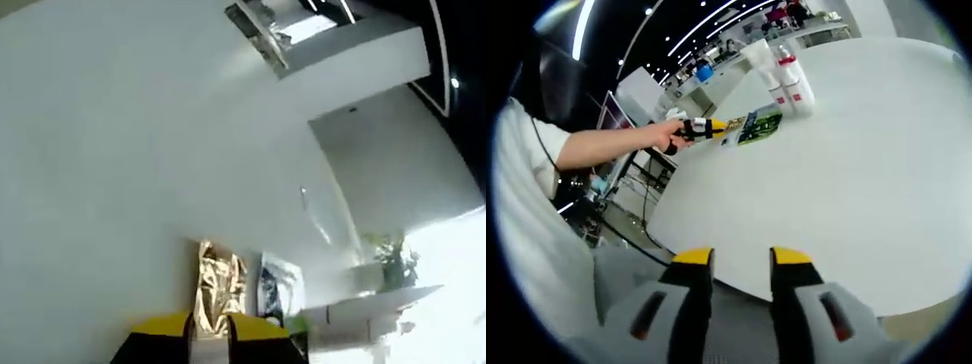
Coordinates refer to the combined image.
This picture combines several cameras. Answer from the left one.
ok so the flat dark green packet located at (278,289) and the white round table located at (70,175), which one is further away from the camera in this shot flat dark green packet
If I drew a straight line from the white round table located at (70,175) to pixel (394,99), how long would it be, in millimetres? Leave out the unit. 3771
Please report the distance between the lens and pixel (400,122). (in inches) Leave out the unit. 100.8
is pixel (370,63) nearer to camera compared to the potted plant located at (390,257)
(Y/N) N
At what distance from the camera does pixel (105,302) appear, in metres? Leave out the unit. 0.079
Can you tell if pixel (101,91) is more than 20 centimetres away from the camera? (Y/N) N
